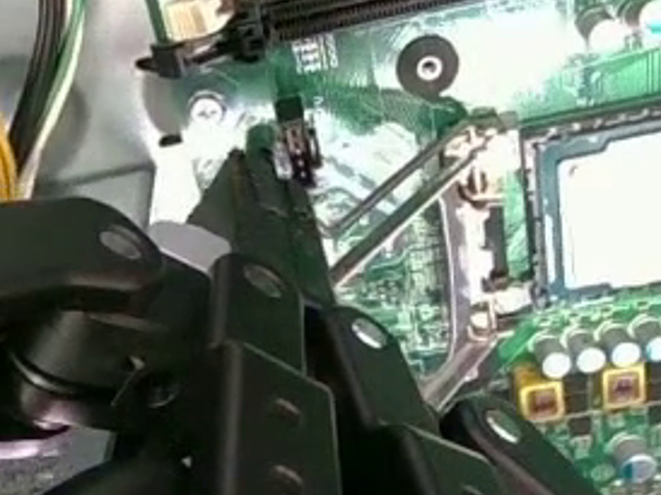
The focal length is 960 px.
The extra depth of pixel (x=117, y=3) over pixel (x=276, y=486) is 10.5 cm.
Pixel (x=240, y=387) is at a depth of 9.3 cm.
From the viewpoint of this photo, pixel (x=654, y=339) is 21.7 cm away.
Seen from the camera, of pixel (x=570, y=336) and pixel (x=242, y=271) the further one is pixel (x=570, y=336).
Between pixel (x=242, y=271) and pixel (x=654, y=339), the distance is 12.7 cm.
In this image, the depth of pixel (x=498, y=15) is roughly 18.6 cm.
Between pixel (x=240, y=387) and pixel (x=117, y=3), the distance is 11.7 cm.
